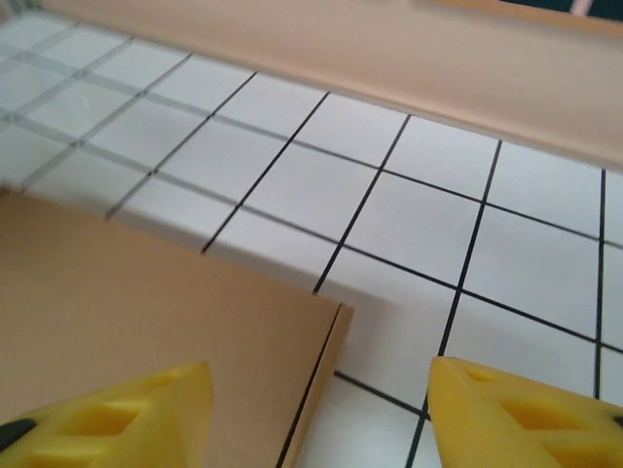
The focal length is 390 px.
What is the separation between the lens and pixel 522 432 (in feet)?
0.198

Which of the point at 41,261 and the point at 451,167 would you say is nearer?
the point at 41,261

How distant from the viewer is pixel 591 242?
32.4 centimetres

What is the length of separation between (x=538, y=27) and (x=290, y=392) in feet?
1.258

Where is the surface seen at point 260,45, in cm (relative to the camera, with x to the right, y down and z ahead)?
(-6.6, -24.8, 49.3)

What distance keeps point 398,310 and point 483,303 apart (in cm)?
6.5

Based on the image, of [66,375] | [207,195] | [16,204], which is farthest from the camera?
[207,195]

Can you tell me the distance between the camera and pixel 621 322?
0.919ft

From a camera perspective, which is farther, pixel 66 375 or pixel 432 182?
pixel 432 182

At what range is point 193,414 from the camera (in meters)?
0.083

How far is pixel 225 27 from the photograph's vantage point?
49.8 cm

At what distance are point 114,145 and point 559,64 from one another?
44.9 cm

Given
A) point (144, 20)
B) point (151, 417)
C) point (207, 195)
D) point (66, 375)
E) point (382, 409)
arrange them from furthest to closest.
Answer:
point (144, 20) > point (207, 195) > point (382, 409) > point (66, 375) > point (151, 417)

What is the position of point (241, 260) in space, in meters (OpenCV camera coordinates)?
(-0.056, 0.018, 0.312)

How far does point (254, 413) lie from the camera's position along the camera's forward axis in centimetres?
19.6

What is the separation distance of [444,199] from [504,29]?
6.89 inches

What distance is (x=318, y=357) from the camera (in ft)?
0.699

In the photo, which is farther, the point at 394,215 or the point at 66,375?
the point at 394,215

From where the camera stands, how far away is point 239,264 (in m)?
0.310

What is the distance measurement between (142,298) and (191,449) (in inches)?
6.78

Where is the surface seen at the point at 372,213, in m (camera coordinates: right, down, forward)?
(0.054, -0.022, 0.343)

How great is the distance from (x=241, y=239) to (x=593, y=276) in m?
0.286

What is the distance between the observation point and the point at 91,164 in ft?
1.251
